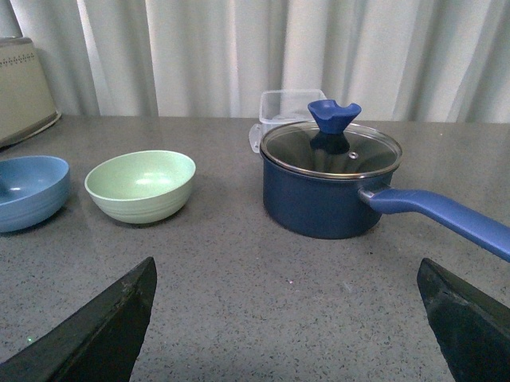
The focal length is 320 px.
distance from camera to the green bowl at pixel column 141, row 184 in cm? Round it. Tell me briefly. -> The depth is 45 cm.
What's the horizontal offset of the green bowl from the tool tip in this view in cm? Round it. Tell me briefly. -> 17 cm to the left, more or less.
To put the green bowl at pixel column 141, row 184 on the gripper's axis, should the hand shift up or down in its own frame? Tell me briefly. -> The gripper should go down.
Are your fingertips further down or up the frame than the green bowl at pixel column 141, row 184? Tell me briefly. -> The fingertips are further down in the frame.
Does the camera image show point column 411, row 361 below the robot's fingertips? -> Yes.
